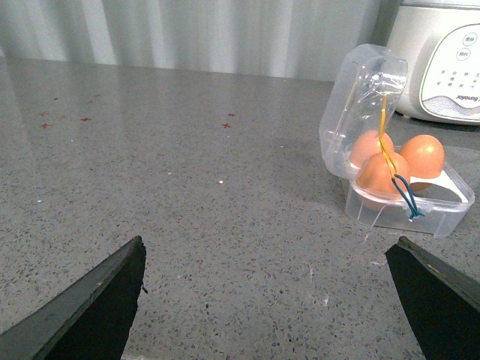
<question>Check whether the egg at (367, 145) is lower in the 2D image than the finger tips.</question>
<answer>No.</answer>
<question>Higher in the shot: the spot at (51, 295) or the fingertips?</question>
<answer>The fingertips.</answer>
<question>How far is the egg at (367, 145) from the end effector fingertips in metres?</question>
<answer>0.208 m.</answer>
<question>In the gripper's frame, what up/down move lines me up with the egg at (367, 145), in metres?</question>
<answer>0.036 m down.</answer>
